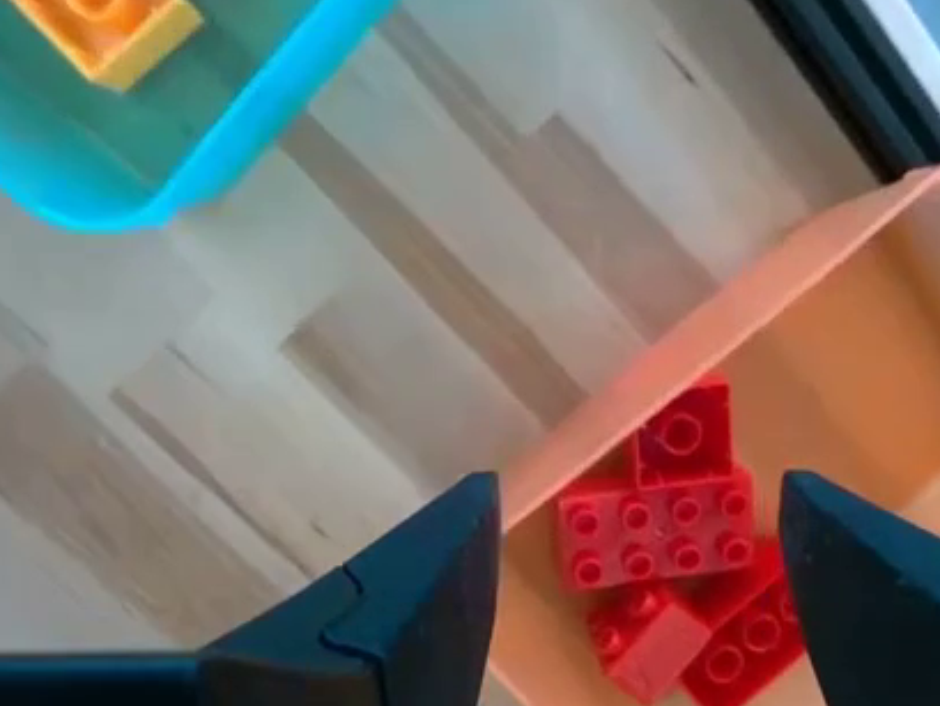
- Jaw opening for the small red block seen at column 646, row 633? No need to be exact.
- 3 centimeters
- What's the depth to the small red block seen at column 646, row 633? No need to be exact.
- 23 centimeters
- Estimate how far from the lens the teal bin is. No need to be exact.
- 21 centimeters
- What is the depth value of the yellow-orange block seen at column 106, row 5? No need to be exact.
- 19 centimeters
